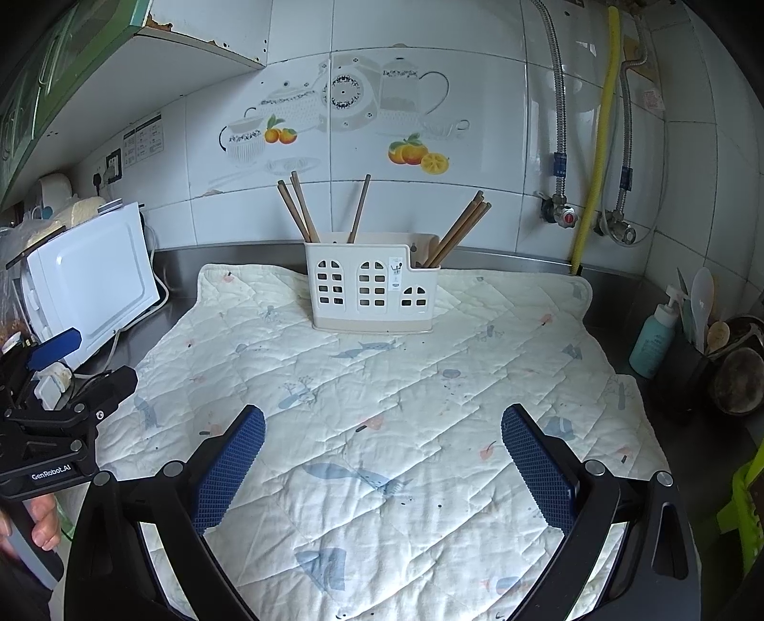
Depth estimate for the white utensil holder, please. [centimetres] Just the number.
42

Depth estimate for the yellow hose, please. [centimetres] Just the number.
40

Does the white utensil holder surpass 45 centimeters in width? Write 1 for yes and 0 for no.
0

